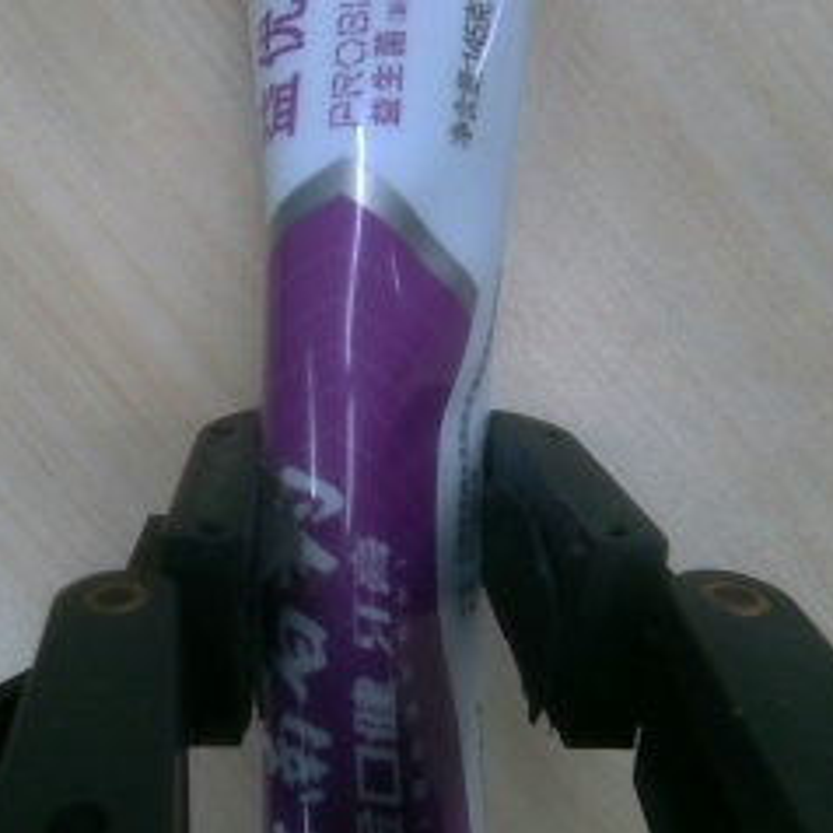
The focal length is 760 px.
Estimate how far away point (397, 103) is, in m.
0.078
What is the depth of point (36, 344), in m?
0.116
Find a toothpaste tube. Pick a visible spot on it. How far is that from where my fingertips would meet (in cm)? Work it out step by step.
Where the fingertips would meet: at (366, 464), depth: about 11.2 cm
Toothpaste tube: at (386, 75), depth: about 7.8 cm
Ahead = object depth - fingertip depth = 7.8 - 11.2 = -3.4 cm
Right of the fingertips: about -0.1 cm
Down from the fingertips: about -4.2 cm
Total distance = sqrt(ahead^2 + right^2 + down^2) = sqrt((-3.4)^2 + (-0.1)^2 + (-4.2)^2) = 5.4 cm
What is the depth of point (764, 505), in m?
0.117
